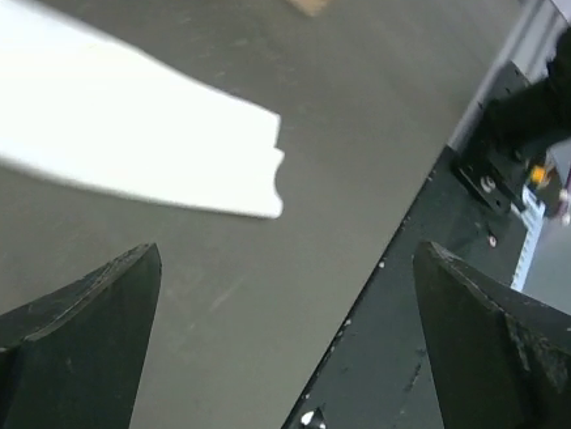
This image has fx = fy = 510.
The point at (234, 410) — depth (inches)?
11 inches.

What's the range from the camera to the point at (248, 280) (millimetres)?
304 millimetres.

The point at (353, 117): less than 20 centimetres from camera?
No.

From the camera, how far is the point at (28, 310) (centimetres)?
9 centimetres.

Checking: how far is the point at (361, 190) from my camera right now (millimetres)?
378 millimetres.

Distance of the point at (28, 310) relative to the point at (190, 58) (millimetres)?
262 millimetres.

